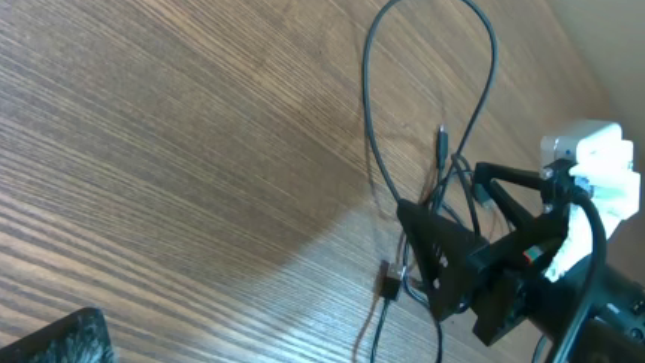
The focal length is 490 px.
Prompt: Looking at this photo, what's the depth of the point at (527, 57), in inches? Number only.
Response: 22.9

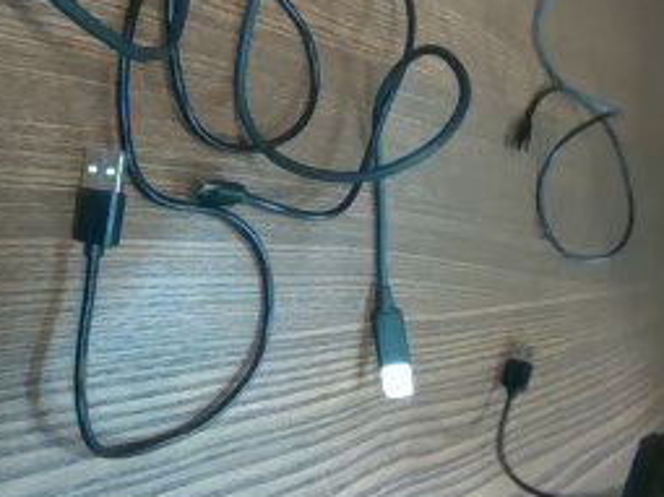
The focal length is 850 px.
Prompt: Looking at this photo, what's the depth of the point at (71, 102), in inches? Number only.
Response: 9.5

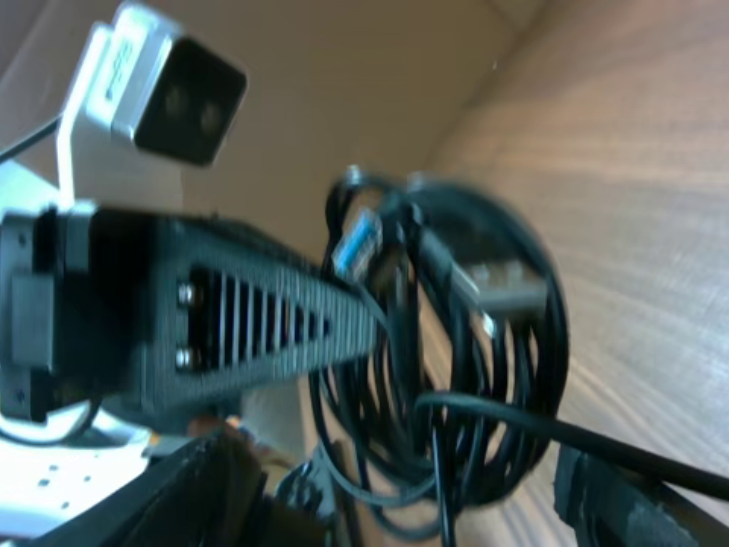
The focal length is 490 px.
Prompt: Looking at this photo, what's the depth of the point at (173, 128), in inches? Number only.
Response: 6.8

